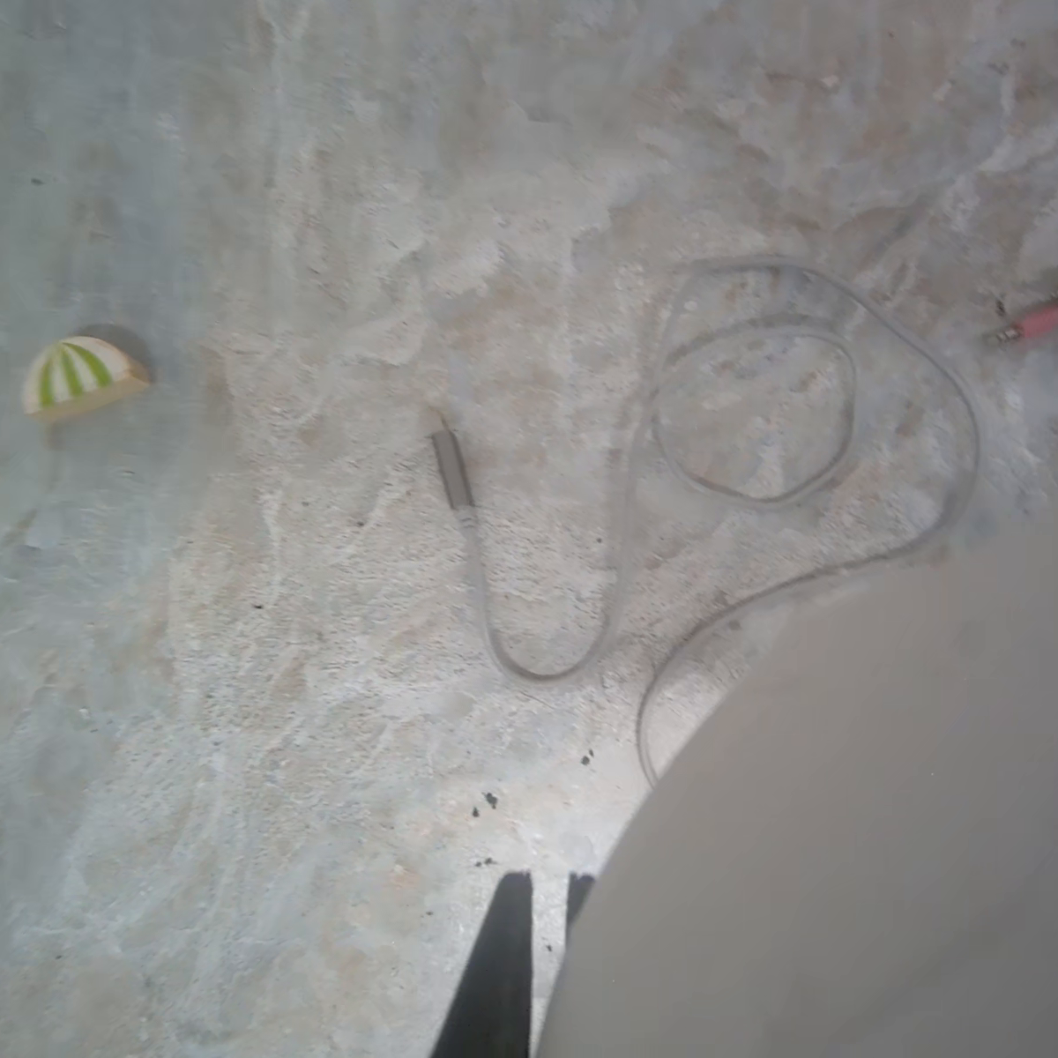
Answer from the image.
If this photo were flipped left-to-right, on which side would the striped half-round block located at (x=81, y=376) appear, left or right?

Right.

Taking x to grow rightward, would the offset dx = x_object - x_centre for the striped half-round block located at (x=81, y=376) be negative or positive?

Negative.

